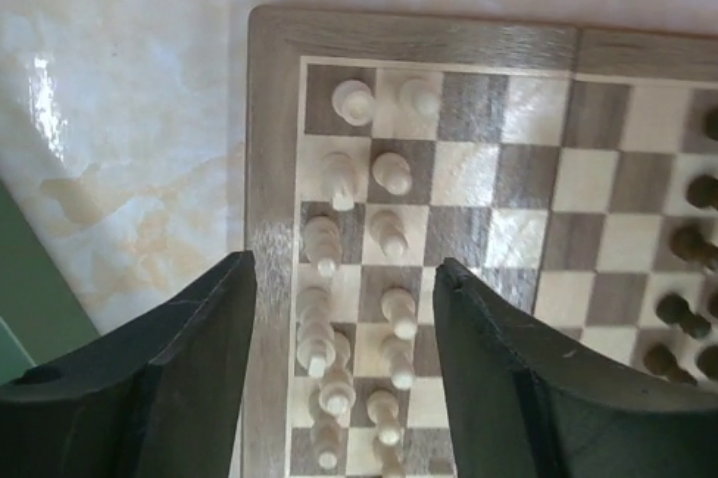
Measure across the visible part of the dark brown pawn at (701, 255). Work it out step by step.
Physical size ≈ 2.9 cm
Edge pixels: (676, 231), (717, 270)
Size in pixels = √((717 - 676)² + (270 - 231)²) = 57 px
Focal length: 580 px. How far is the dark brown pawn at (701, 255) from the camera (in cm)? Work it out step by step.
Distance = focal length · physical size / size in pixels = 580 · 2.9 / 57 = 29.5 cm
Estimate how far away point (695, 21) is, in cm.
27.8
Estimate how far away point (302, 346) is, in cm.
23.4
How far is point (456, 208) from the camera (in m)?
0.269
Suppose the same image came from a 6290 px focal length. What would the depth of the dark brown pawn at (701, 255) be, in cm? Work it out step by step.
Distance = focal length · physical size / size in pixels = 6290 · 2.9 / 57 = 320.0 cm
